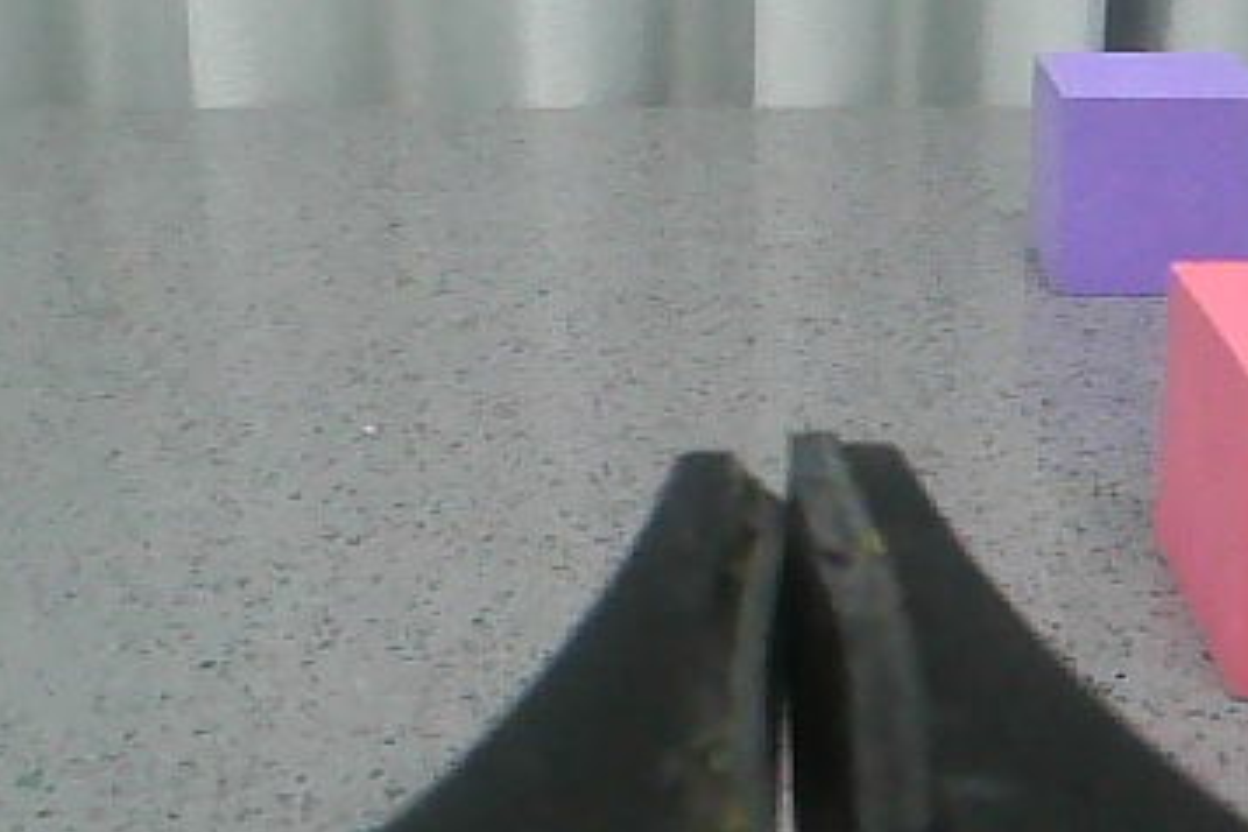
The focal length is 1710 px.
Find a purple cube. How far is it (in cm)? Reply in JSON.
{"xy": [1151, 141], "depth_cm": 48.1}
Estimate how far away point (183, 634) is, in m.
0.319
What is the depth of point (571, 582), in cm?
33.8
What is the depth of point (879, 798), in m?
0.078
